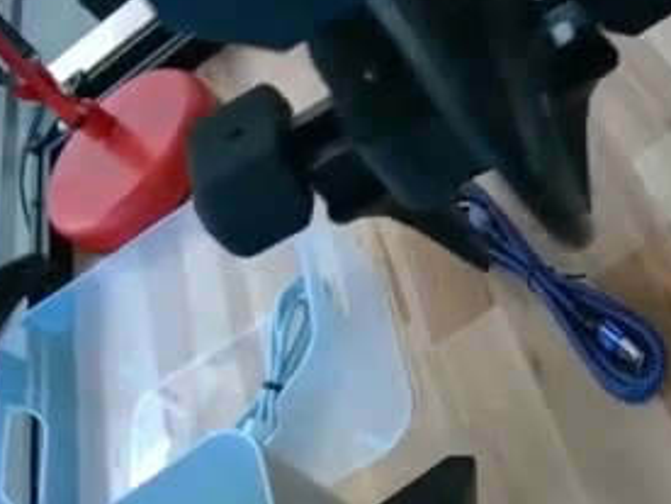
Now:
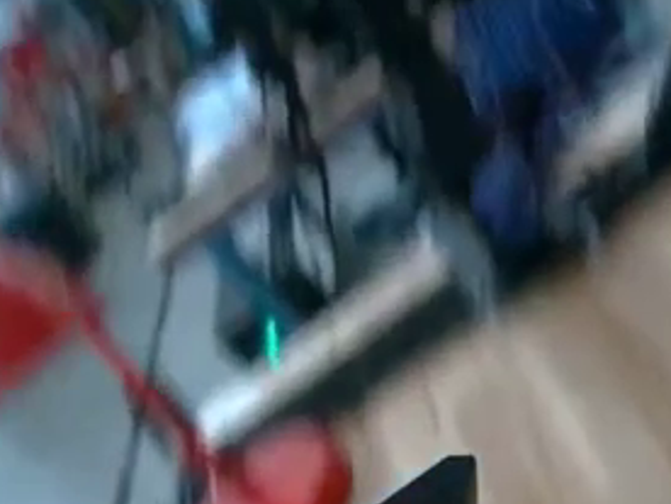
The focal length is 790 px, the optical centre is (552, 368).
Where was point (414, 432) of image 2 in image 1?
[288, 71]
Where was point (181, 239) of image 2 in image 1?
out of view
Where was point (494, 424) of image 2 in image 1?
hidden
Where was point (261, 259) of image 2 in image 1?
out of view
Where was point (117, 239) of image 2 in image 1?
out of view
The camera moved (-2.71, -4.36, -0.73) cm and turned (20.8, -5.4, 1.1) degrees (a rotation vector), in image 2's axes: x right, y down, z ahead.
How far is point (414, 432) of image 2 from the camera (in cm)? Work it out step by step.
Same point in image 1: (288, 71)
Lens distortion: small
Corrected for the turn = (288, 71) rotated by (-20.8, 5.4, -1.1) degrees = (380, 378)
Shift in y = 378 - 432 = -54 px
Pixels from centre = 378 - 368 = 10 px
Depth = (focal length * move down - pixels from centre * move ahead) / shift = (790 * (-4.36) - 10 * (-0.73)) / (-54) = (-3444.4 - (-7.3)) / (-54) = -3437.1 / (-54) = 63.6 cm
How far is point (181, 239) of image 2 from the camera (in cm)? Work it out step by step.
Same point in image 1: out of view, so can't triangulate
Depth by eye ≈ 167.8 cm
